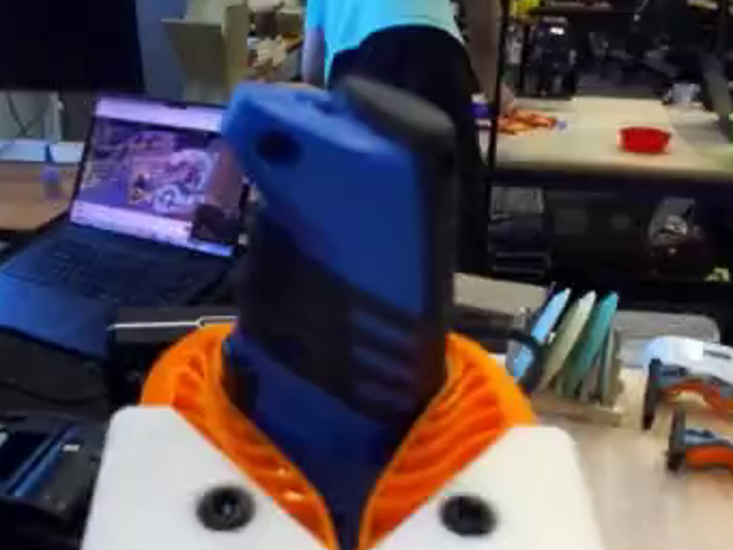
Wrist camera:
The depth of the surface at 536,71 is 148 in.
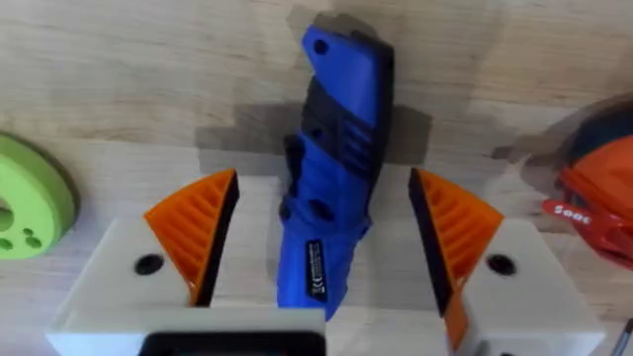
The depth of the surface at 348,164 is 7 in.
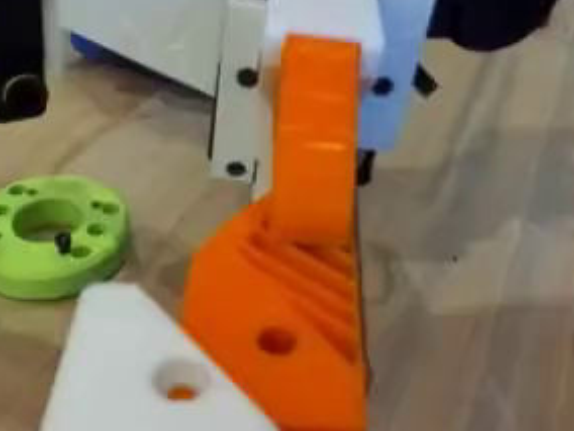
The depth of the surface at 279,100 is 7 in.
